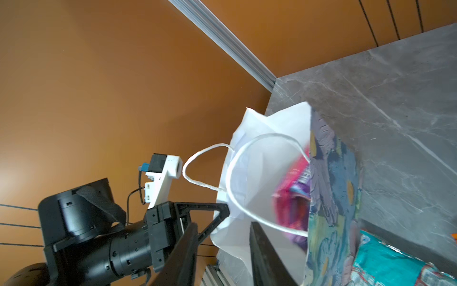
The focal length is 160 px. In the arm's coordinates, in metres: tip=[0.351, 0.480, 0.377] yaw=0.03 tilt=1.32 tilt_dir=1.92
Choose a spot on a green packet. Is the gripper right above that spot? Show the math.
Green packet: pixel (383, 266)
Where the gripper would land: (386, 267)
Offset right in the image ≈ -0.003 m
Offset up in the image ≈ 0.002 m
Image right, in the arm's axes = (cos(yaw), sin(yaw)) = (cos(0.03), sin(0.03)) = (1.000, 0.030)
Image up, in the arm's axes = (-sin(yaw), cos(yaw)) = (-0.030, 1.000)
Move = offset right × image right + offset up × image up = -0.003 × (1.000, 0.030) + 0.002 × (-0.030, 1.000) = (-0.003, 0.002) m
New position = tip + move = (0.351, 0.480) + (-0.003, 0.002) = (0.348, 0.482) m
Length of the move = √((-0.003)² + 0.002²) = 0.004 m
Lined up (within 0.02 m)? 0.004 < 0.02, so yes
